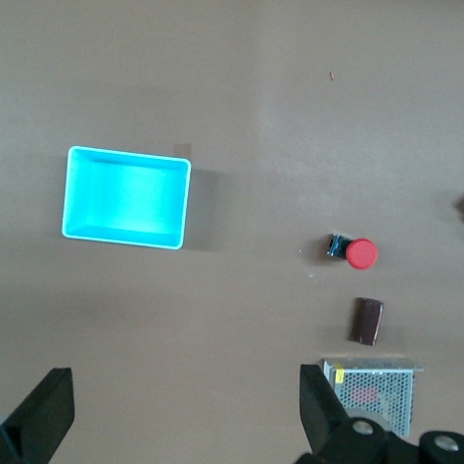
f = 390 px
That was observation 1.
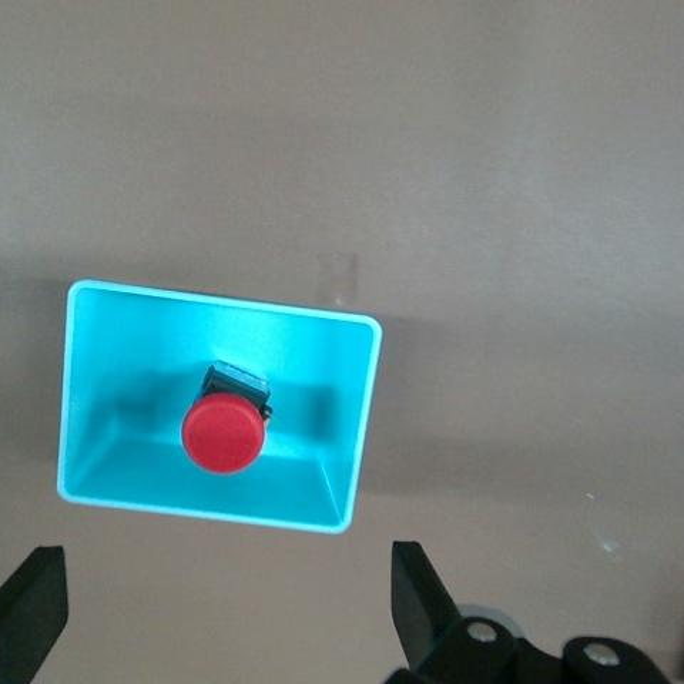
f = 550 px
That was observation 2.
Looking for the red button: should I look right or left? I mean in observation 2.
left
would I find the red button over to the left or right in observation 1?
right
